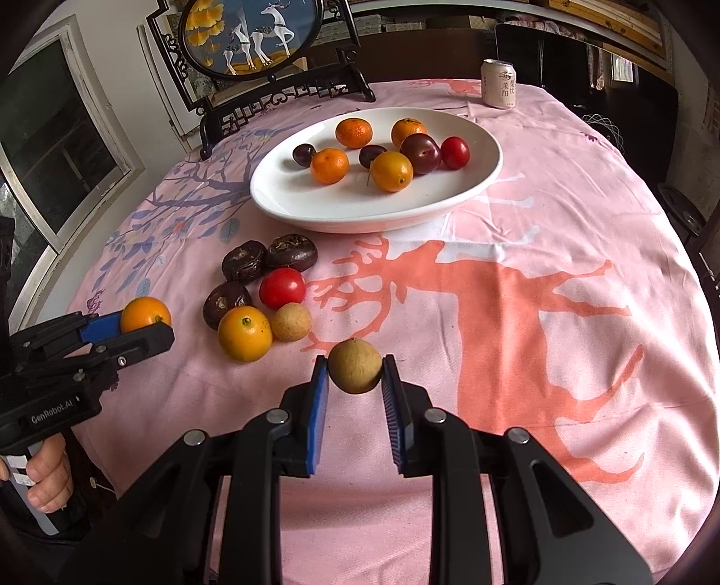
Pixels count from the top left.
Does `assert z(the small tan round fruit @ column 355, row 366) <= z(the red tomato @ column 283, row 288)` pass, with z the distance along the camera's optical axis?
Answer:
yes
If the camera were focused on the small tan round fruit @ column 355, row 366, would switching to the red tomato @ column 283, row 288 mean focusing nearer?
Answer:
no
